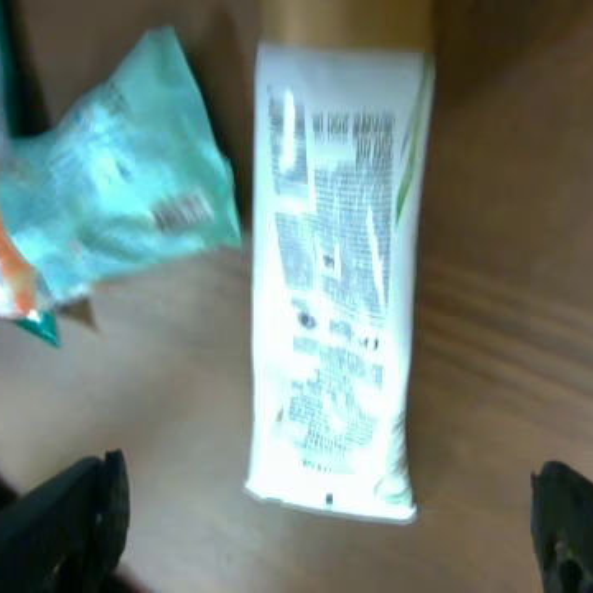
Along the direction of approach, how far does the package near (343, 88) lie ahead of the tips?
Still 0.068 metres.
